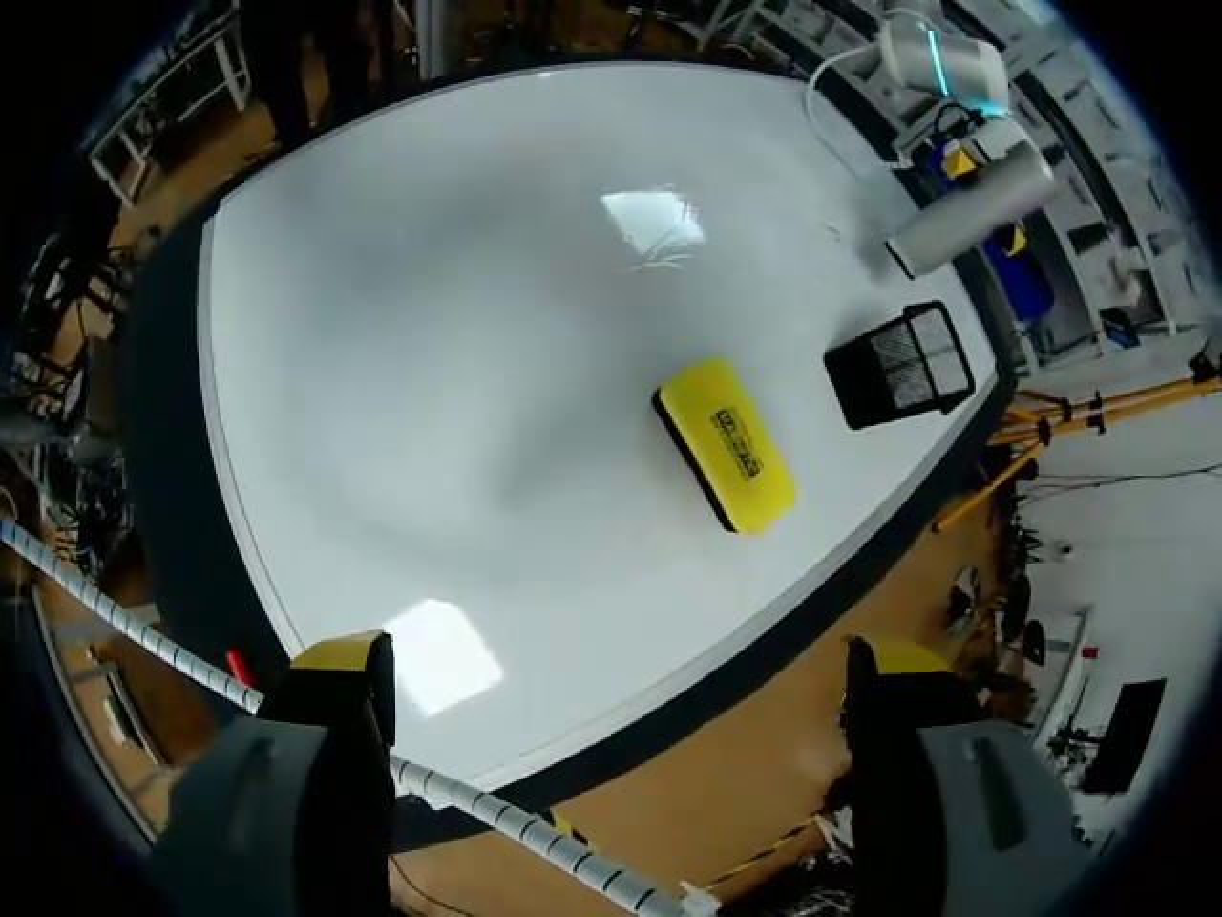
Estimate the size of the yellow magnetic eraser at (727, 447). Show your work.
Real size ~ 11.1 cm
Edges: (683, 370), (771, 522)
Apparent size = sqrt((771 - 683)**2 + (522 - 370)**2) = 176 px
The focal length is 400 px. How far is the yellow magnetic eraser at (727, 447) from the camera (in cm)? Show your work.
Depth = focal length * real size / apparent size = 400 * 11.1 / 176 = 25.2 cm
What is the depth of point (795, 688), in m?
1.127
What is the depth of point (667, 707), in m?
0.242
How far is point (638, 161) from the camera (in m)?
0.282
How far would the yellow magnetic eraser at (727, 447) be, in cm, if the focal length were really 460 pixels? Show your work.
Depth = focal length * real size / apparent size = 460 * 11.1 / 176 = 29.0 cm
